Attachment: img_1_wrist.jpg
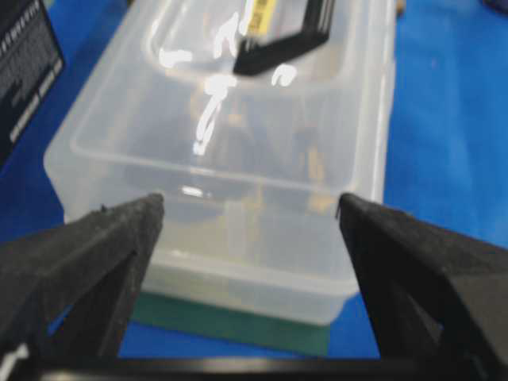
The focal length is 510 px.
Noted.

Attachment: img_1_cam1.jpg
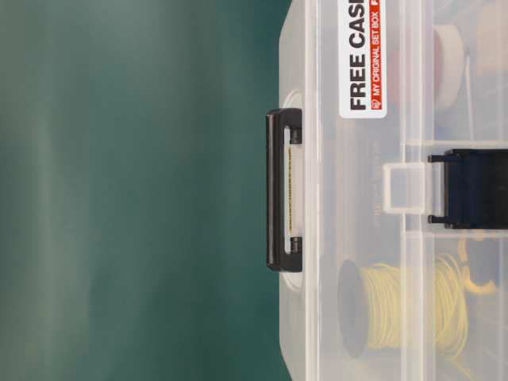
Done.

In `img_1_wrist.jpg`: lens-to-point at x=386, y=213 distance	13.7 cm
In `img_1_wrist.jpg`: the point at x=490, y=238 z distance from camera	37.8 cm
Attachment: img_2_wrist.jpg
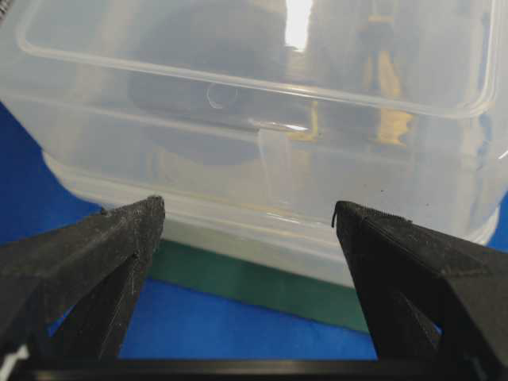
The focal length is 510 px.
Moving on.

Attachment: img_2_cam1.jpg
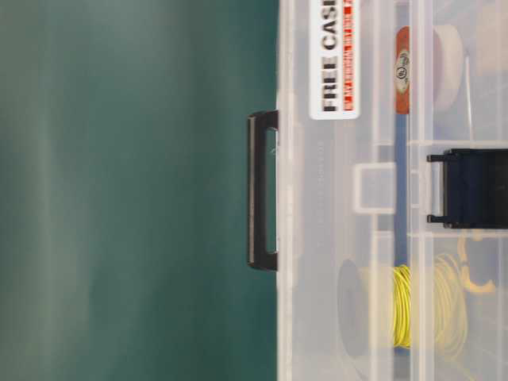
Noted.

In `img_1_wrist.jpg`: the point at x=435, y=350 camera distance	11.9 cm
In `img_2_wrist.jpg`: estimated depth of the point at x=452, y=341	8.9 cm
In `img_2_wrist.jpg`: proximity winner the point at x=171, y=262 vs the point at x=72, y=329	the point at x=72, y=329
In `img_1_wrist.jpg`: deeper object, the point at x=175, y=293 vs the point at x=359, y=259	the point at x=175, y=293
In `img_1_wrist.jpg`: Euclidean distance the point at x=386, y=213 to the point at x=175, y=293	23.6 cm
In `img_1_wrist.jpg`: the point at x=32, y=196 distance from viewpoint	40.1 cm
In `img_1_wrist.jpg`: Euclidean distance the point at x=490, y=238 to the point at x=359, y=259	27.8 cm
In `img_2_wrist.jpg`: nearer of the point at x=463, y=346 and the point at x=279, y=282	the point at x=463, y=346
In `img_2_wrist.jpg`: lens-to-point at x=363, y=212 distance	14.1 cm
